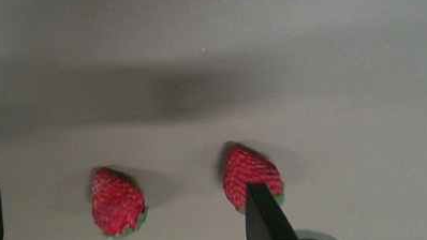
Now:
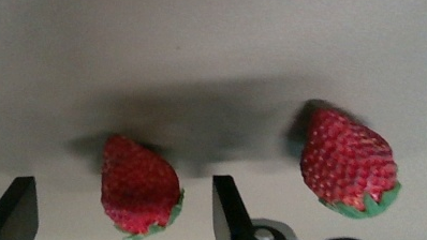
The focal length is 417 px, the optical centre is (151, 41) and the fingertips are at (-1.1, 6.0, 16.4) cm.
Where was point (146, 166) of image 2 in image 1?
[122, 187]
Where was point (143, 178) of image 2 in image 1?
[117, 192]
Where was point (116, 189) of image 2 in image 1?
[101, 203]
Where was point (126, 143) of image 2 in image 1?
[107, 171]
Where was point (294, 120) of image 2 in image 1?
[218, 155]
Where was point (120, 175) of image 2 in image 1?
[103, 191]
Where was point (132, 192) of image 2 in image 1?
[112, 205]
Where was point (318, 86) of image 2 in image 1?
[231, 132]
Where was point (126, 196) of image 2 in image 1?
[108, 209]
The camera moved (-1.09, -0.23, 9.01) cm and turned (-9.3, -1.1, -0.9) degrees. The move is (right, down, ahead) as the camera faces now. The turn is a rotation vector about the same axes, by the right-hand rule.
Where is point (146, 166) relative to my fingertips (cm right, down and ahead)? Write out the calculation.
Same point in image 1: (122, 187)
Lens distortion: small
Corrected for the turn = (122, 187) rotated by (9.3, 1.1, 0.9) degrees = (129, 114)
Disparity in y = 114 - 166 = -52 px
Pixels from centre = 114 - 41 = 73 px
Depth = (focal length * move down - pixels from centre * move ahead) / disparity = (417 * (-0.23) - 73 * 9.01) / (-52) = (-95.91 - 657.73) / (-52) = -753.64 / (-52) = 14.5 cm
Right of the camera = (x - centre x) * depth / focal length = (146 - 151) * 14.5 / 417 = -0.2 cm
Down from the camera = (y - centre y) * depth / focal length = (166 - 41) * 14.5 / 417 = 4.3 cm
From the fingertips = (right, down, depth) - fingertips = (-0.2, 4.3, 14.5) - (-1.1, 6.0, 16.4) = (0.9, -1.7, -1.9) cm
Would the fingertips close on that exact spot? maybe
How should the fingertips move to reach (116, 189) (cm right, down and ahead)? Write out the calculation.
Same point in image 1: (101, 203)
Lens distortion: small
Corrected for the turn = (101, 203) rotated by (9.3, 1.1, 0.9) degrees = (109, 128)
Disparity in y = 128 - 189 = -61 px
Pixels from centre = 128 - 41 = 87 px
Depth = (focal length * move down - pixels from centre * move ahead) / disparity = (417 * (-0.23) - 87 * 9.01) / (-61) = (-95.91 - 783.87) / (-61) = -879.78 / (-61) = 14.4 cm
Right of the camera = (x - centre x) * depth / focal length = (116 - 151) * 14.4 / 417 = -1.2 cm
Down from the camera = (y - centre y) * depth / focal length = (189 - 41) * 14.4 / 417 = 5.1 cm
From the fingertips = (right, down, depth) - fingertips = (-1.2, 5.1, 14.4) - (-1.1, 6.0, 16.4) = (-0.1, -0.9, -2.0) cm
Would the fingertips close on that exact spot? maybe
